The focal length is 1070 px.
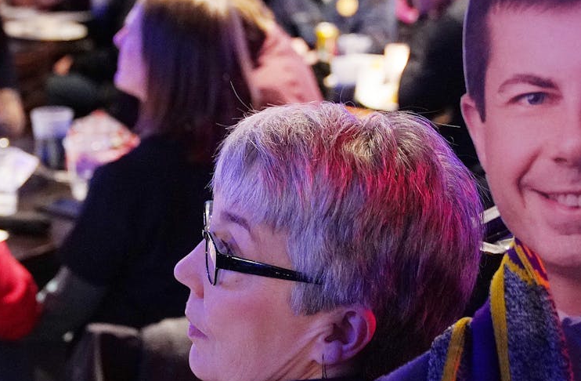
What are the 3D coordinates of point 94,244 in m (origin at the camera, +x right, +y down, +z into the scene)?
(-0.40, 0.11, 2.15)

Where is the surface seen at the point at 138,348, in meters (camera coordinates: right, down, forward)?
(-0.26, 0.27, 1.85)

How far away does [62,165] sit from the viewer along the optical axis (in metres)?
3.16

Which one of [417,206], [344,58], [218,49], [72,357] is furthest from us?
[344,58]

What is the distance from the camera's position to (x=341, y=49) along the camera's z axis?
14.5 feet

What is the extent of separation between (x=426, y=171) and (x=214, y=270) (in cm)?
27

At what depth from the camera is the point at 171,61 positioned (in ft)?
7.24

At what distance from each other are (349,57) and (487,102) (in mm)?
2710

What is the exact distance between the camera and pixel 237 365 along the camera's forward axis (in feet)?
4.11

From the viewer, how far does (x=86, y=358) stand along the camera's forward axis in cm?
184

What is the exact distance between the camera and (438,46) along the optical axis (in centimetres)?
249

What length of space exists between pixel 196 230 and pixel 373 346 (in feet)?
3.02

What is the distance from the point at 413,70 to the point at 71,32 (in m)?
2.90

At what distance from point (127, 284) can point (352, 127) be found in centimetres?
110

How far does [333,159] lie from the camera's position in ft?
3.91

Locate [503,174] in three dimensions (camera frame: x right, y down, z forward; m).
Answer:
(0.21, -0.02, 1.07)

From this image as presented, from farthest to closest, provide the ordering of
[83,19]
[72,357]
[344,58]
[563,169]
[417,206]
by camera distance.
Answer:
[83,19], [344,58], [72,357], [417,206], [563,169]

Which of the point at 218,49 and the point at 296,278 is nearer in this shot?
the point at 296,278

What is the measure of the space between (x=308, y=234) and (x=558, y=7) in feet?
1.20

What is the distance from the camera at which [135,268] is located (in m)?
2.19

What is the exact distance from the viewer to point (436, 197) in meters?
1.21

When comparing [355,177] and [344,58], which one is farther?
[344,58]

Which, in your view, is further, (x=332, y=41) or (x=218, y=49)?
(x=332, y=41)
